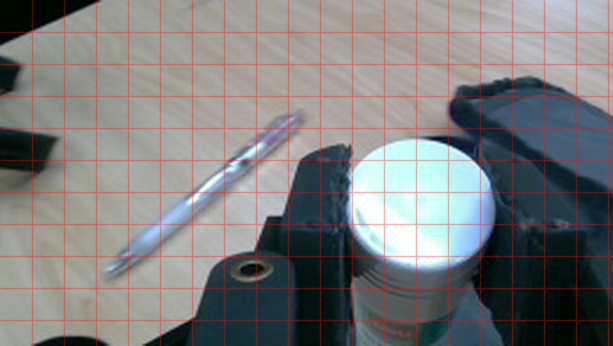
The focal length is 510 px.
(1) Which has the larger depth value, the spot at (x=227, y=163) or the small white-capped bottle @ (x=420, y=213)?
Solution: The spot at (x=227, y=163)
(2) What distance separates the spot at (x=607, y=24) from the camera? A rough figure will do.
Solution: About 15in
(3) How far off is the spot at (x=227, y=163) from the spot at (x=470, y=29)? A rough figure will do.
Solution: About 9in
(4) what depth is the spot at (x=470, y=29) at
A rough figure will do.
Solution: About 15in
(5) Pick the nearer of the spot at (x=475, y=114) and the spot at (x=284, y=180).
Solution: The spot at (x=475, y=114)
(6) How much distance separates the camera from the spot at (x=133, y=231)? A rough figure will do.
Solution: About 12in
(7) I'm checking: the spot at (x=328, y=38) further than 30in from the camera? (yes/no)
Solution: No
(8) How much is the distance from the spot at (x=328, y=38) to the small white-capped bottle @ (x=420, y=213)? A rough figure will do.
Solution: About 13in
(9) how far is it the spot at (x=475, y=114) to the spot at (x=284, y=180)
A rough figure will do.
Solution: About 5in
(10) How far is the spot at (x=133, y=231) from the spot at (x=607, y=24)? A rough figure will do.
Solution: About 14in
